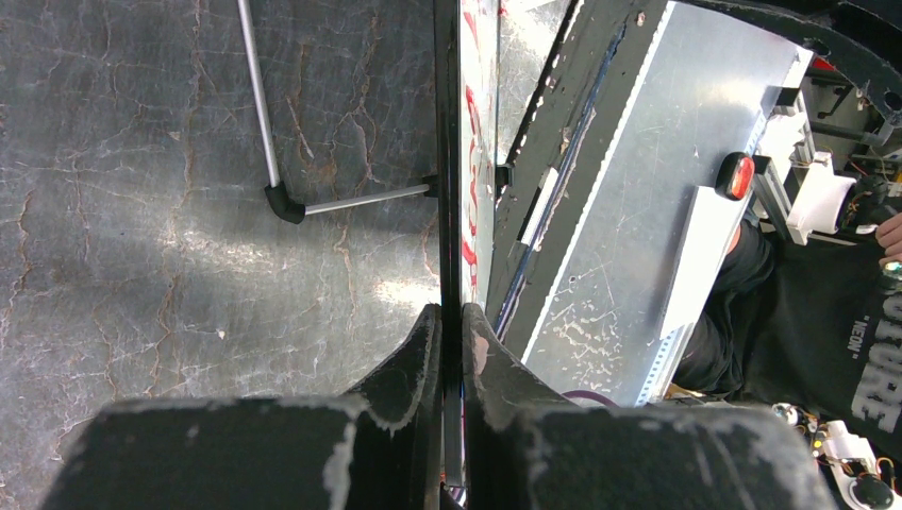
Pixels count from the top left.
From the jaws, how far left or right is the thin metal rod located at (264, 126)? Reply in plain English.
I need to move sideways to line up with the thin metal rod located at (264, 126), and the move is 3.7 inches to the left.
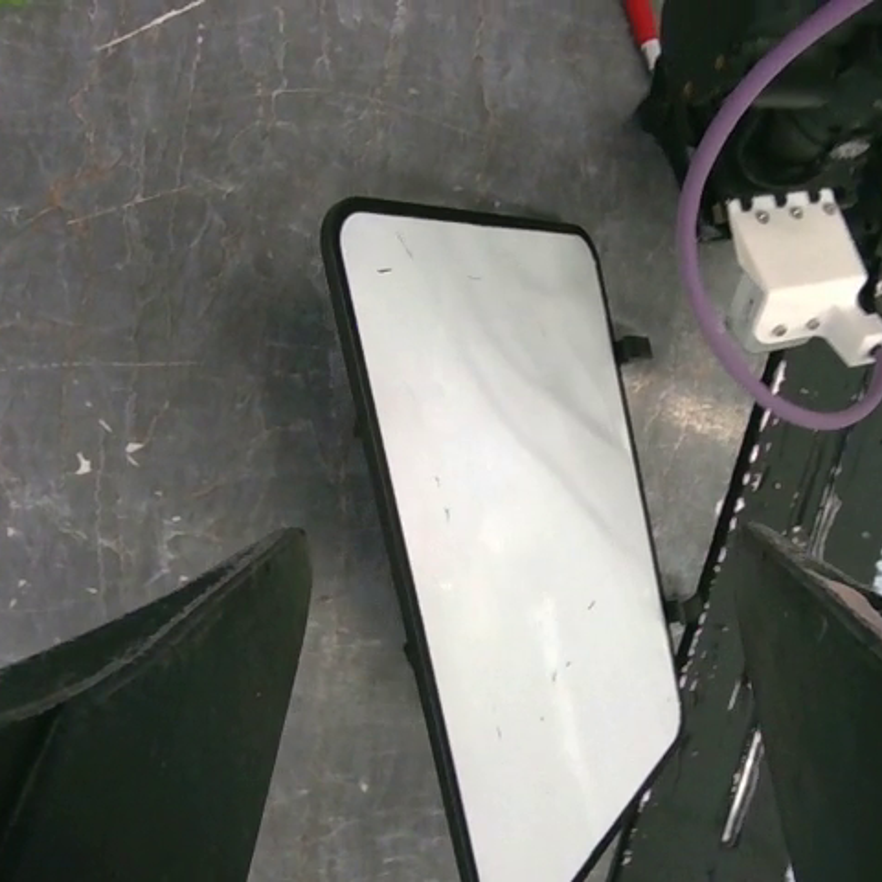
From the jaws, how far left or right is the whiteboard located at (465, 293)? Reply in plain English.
I need to move sideways to line up with the whiteboard located at (465, 293), and the move is 0.9 inches to the left.
